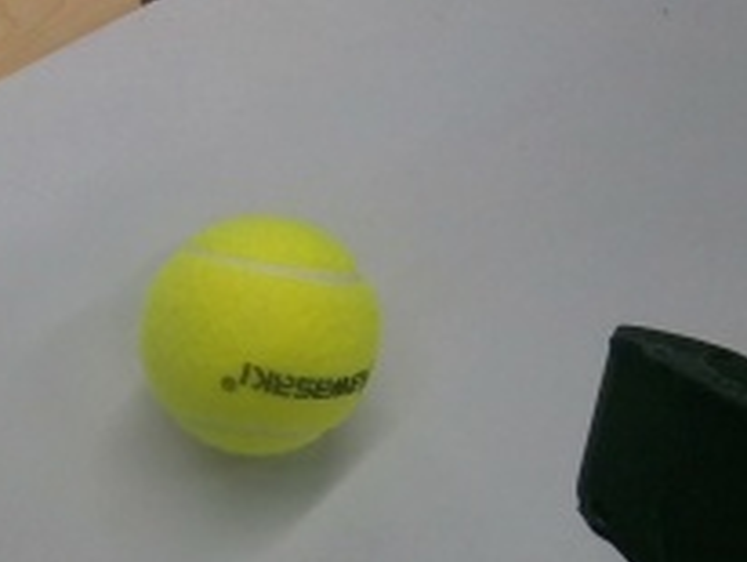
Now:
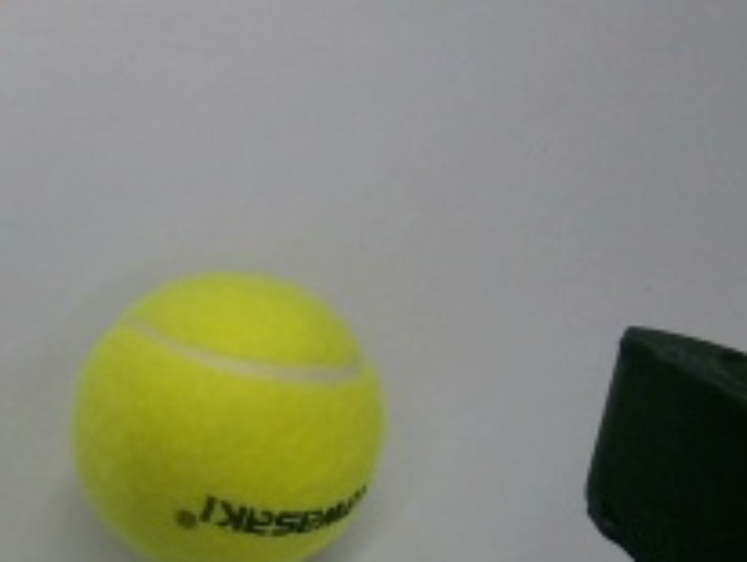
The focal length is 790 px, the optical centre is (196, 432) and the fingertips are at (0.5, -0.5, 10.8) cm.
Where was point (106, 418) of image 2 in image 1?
[168, 313]
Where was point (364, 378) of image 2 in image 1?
[362, 286]
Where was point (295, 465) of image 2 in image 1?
[310, 339]
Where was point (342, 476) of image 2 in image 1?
[347, 354]
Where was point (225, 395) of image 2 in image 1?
[257, 287]
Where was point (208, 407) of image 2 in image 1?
[244, 296]
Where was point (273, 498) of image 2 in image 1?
[294, 365]
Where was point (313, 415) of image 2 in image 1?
[322, 302]
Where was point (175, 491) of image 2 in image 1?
[221, 361]
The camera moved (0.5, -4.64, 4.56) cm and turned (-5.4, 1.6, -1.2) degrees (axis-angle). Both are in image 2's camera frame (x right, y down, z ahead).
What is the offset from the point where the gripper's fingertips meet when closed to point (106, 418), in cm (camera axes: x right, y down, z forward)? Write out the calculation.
Same point in image 1: (168, 313)
Lens distortion: small
Without the rotation = (168, 313) rotated by (5.4, -1.6, 1.2) degrees = (148, 234)
Shift in y = 234 - 418 = -184 px
Pixels from centre = 234 - 432 = -198 px
Depth = (focal length * move down - pixels from centre * move ahead) / shift = (790 * (-4.64) - (-198) * 4.56) / (-184) = (-3665.6 - (-902.88)) / (-184) = -2762.72 / (-184) = 15.0 cm
Right of the camera = (x - centre x) * depth / focal length = (106 - 196) * 15.0 / 790 = -1.7 cm
Down from the camera = (y - centre y) * depth / focal length = (418 - 432) * 15.0 / 790 = -0.3 cm
Offset = (right, down, depth) - fingertips = (-1.7, -0.3, 15.0) - (0.5, -0.5, 10.8) = (-2.2, 0.2, 4.2) cm
Is that point where the fingertips would close? no
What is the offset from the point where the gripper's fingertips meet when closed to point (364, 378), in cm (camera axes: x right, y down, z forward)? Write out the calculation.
Same point in image 1: (362, 286)
Lens distortion: small
Without the rotation = (362, 286) rotated by (5.4, -1.6, 1.2) degrees = (346, 212)
Shift in y = 212 - 378 = -166 px
Pixels from centre = 212 - 432 = -220 px
Depth = (focal length * move down - pixels from centre * move ahead) / shift = (790 * (-4.64) - (-220) * 4.56) / (-166) = (-3665.6 - (-1003.2)) / (-166) = -2662.4 / (-166) = 16.0 cm
Right of the camera = (x - centre x) * depth / focal length = (364 - 196) * 16.0 / 790 = 3.4 cm
Down from the camera = (y - centre y) * depth / focal length = (378 - 432) * 16.0 / 790 = -1.1 cm
Offset = (right, down, depth) - fingertips = (3.4, -1.1, 16.0) - (0.5, -0.5, 10.8) = (2.9, -0.6, 5.2) cm
Is that point where the fingertips would close? no
